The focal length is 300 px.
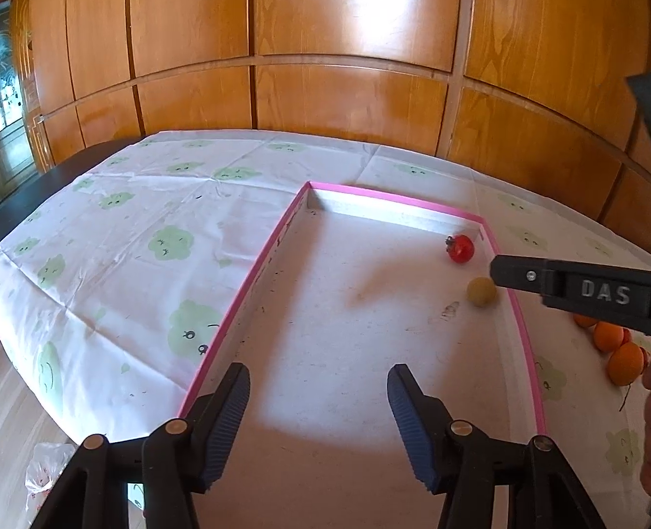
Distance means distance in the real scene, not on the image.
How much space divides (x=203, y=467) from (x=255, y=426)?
89mm

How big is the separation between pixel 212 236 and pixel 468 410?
256 mm

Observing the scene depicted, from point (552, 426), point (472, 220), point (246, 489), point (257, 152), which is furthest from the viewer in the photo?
point (257, 152)

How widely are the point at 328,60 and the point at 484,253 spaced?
433 millimetres

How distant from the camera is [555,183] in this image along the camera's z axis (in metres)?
0.428

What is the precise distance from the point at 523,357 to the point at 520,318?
0.098 ft

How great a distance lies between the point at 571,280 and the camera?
0.263 ft

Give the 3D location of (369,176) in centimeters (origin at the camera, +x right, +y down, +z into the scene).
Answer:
(5.9, -12.0, 38.6)

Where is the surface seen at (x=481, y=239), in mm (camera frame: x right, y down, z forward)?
(157, -27, 267)

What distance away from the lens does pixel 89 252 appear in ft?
0.829

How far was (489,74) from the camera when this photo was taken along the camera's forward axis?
1.201 ft

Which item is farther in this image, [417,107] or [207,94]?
[207,94]

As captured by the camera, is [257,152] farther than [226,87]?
No

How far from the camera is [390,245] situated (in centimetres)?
26.5

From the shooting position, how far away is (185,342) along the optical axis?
0.178 metres

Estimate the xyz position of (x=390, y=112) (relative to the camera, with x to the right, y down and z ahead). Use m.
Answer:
(0.118, -0.277, 0.478)

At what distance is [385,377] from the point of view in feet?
0.547

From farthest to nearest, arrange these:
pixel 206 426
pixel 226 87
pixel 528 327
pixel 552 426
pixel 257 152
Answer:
1. pixel 226 87
2. pixel 257 152
3. pixel 528 327
4. pixel 552 426
5. pixel 206 426

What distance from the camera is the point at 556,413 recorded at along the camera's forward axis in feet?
0.478

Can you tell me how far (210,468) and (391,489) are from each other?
104mm

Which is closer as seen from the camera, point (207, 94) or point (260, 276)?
point (260, 276)

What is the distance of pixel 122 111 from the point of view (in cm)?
62.3

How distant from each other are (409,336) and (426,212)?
0.144 meters
